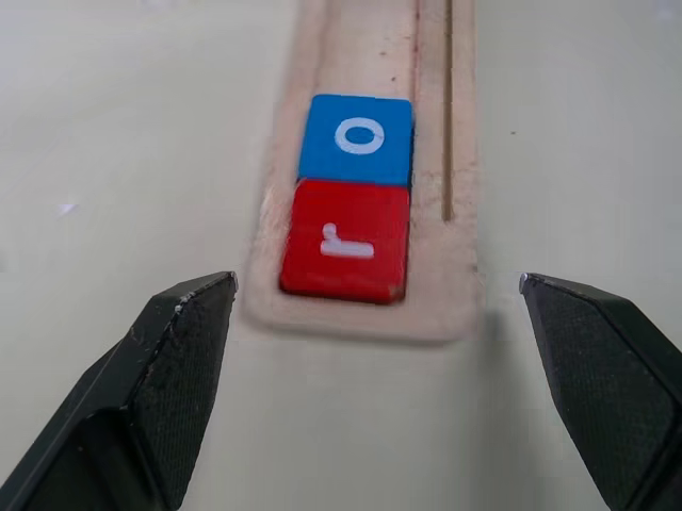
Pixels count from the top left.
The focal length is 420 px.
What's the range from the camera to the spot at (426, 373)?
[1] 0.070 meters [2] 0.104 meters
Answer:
2
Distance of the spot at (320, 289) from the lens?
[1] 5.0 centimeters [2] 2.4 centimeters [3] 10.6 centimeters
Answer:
3
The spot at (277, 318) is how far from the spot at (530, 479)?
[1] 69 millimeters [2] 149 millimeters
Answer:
1
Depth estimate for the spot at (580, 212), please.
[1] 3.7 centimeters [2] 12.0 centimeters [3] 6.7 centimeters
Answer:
2
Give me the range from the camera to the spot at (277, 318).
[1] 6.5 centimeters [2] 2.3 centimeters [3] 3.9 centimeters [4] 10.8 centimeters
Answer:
4
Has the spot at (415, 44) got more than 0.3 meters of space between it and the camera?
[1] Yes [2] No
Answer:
2
